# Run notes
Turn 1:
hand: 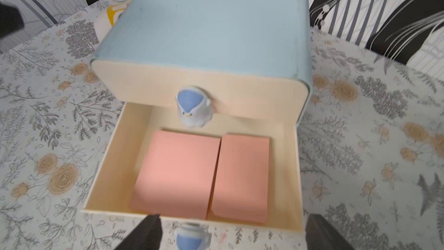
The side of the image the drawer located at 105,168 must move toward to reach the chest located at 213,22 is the right.
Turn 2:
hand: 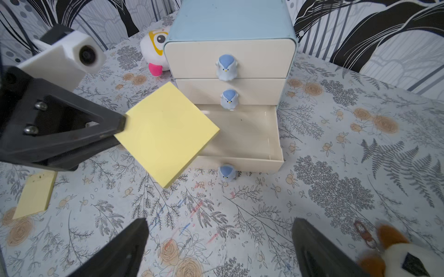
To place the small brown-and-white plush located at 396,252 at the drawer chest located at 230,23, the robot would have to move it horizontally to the left in the image.
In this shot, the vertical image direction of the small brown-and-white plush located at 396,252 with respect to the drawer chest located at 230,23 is down.
